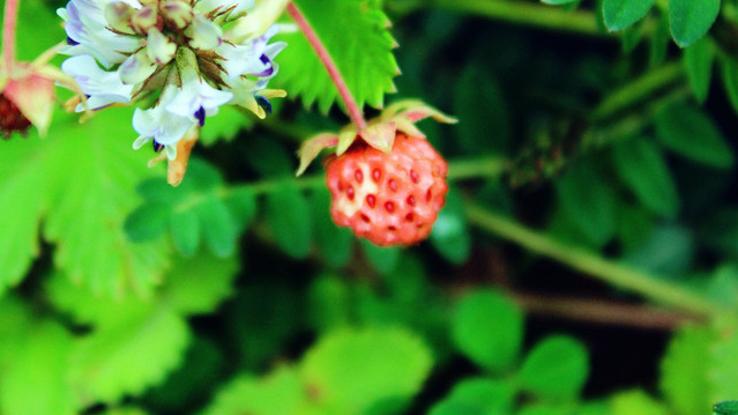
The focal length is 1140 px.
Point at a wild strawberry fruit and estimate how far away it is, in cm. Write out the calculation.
Pixel: (385, 176)
Edge pixels: (370, 123), (403, 244)
Size in pixels = √((403 - 370)² + (244 - 123)²) = 125 px
True size ≈ 1.1 cm
Depth = focal length × true size / size in pixels = 1140 × 1.1 / 125 = 10.0 cm
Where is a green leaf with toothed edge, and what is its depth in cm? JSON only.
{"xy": [335, 27], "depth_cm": 10.6}
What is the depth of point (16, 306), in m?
0.141
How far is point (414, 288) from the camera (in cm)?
13.9
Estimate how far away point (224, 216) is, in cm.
11.7
